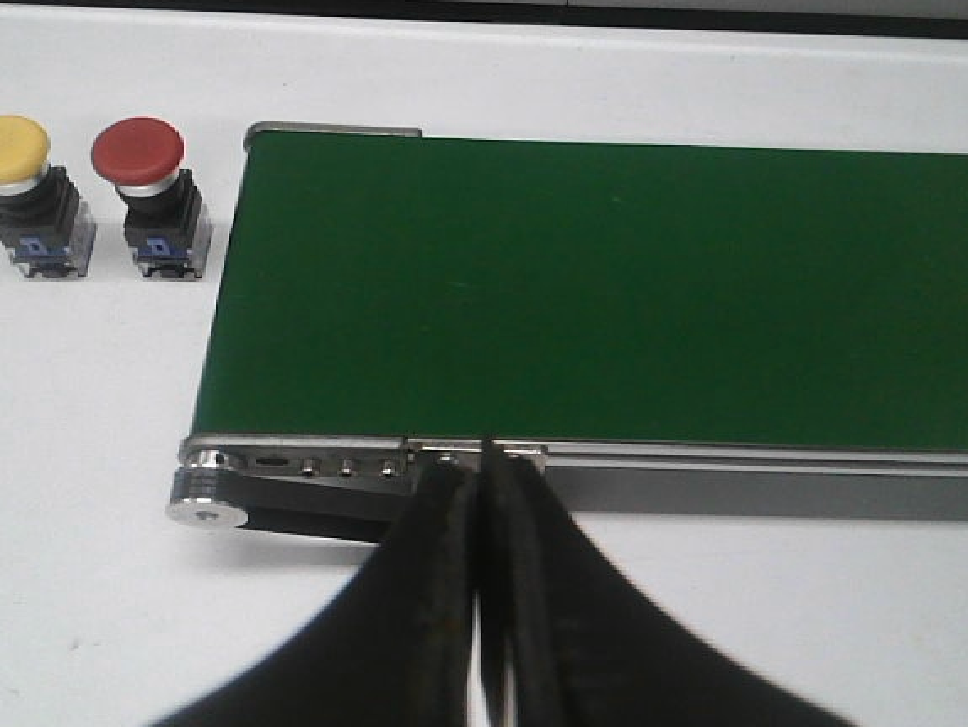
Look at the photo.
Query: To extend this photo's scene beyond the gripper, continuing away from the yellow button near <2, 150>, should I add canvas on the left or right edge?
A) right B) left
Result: A
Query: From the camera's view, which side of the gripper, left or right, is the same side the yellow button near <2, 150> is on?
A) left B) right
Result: A
